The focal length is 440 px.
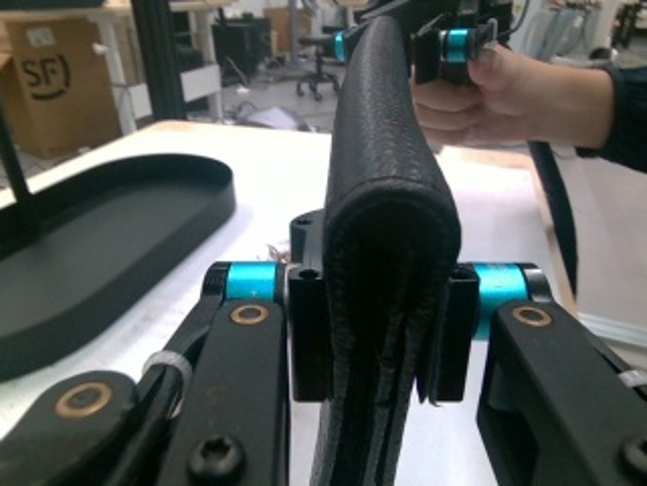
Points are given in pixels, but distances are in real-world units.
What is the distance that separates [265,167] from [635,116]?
35.4 cm

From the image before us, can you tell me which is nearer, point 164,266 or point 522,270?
point 522,270

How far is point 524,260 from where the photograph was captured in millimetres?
341

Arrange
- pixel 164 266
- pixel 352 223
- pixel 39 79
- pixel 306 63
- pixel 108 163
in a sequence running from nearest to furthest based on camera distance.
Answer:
1. pixel 352 223
2. pixel 164 266
3. pixel 108 163
4. pixel 39 79
5. pixel 306 63

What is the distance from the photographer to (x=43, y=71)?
6.982 ft

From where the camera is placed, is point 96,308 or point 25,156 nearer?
point 96,308

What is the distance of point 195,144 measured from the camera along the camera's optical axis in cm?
58.8

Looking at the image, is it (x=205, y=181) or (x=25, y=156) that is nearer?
(x=205, y=181)

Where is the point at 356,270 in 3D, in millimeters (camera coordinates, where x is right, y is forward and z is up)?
(5, 65, -4)

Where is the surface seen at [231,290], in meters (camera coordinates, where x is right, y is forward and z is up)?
(-0.018, 0.088, -0.010)

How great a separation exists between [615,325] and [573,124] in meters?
1.17

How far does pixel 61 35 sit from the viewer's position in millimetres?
2145

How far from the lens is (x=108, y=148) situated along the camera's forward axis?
622 millimetres

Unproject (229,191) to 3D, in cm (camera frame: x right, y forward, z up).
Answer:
(-8.3, 38.9, 4.6)

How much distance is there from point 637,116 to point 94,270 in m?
0.42

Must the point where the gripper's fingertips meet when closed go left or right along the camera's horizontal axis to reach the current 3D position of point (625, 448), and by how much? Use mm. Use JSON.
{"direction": "right", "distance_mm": 21}

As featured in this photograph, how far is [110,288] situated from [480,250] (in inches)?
10.77

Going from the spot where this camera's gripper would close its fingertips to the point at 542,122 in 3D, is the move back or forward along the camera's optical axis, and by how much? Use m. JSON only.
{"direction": "forward", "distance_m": 0.212}

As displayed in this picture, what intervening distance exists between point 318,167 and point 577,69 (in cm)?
27.5

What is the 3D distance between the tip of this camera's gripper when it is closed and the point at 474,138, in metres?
0.26

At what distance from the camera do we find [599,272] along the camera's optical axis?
1474 millimetres

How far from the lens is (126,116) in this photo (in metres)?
2.09

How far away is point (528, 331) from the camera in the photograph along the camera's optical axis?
6.9 cm

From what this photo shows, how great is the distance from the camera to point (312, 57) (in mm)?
3917

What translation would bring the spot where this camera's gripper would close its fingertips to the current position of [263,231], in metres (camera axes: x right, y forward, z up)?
(-0.063, 0.266, 0.016)

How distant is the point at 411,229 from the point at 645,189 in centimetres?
253.8

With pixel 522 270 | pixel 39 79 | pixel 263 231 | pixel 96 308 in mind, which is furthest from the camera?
pixel 39 79
